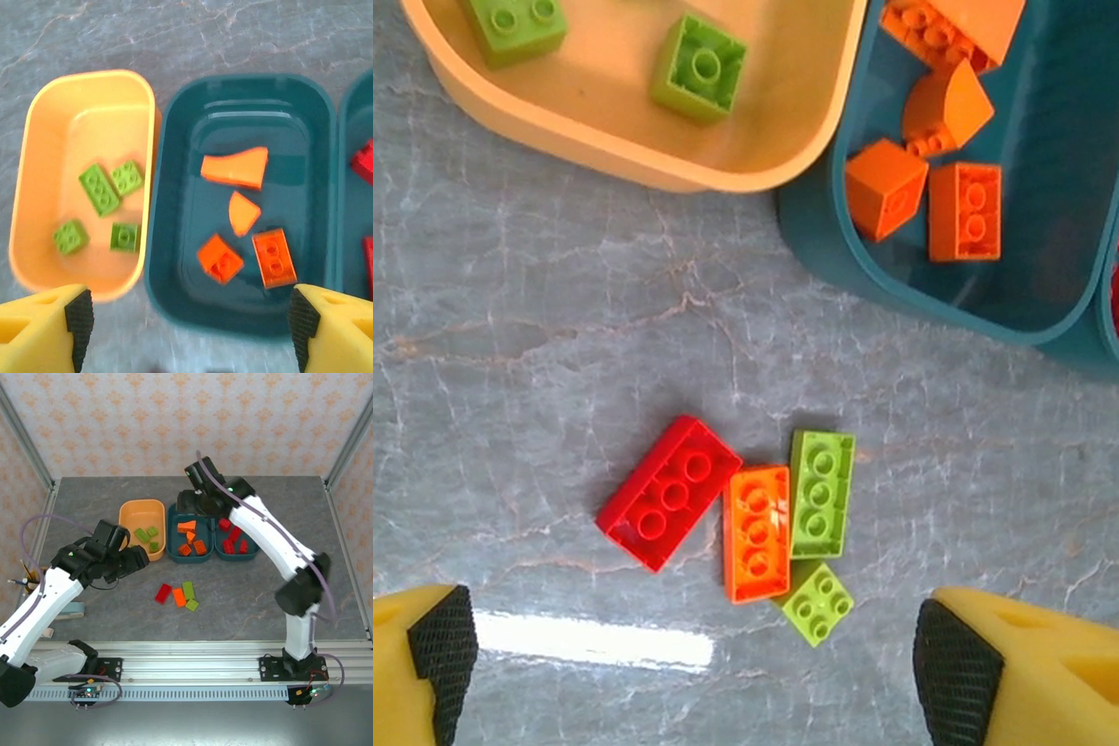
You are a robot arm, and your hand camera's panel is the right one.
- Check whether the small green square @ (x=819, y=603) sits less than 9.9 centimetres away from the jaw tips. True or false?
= false
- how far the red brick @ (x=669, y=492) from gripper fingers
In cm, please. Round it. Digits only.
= 19
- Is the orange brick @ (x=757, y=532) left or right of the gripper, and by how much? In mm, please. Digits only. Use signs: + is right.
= 31
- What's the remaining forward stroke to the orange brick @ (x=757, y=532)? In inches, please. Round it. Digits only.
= 7
